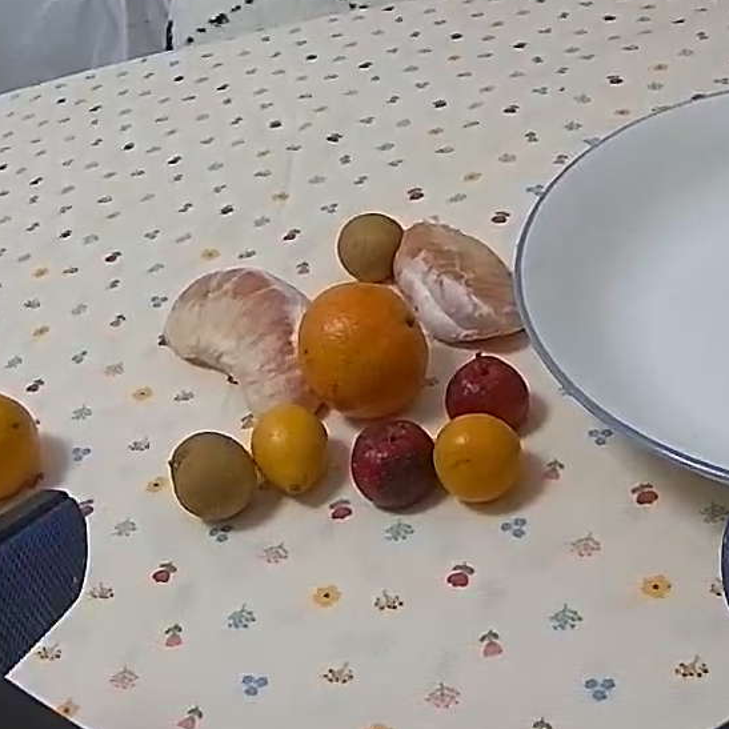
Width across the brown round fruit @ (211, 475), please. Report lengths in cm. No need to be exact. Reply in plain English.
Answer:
Side to side, the width of the brown round fruit @ (211, 475) is about 3 centimeters.
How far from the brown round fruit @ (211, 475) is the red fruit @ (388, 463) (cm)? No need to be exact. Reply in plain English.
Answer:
As the crow flies, the red fruit @ (388, 463) to the brown round fruit @ (211, 475) is 5 centimeters.
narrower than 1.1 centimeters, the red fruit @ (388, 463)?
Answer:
nope
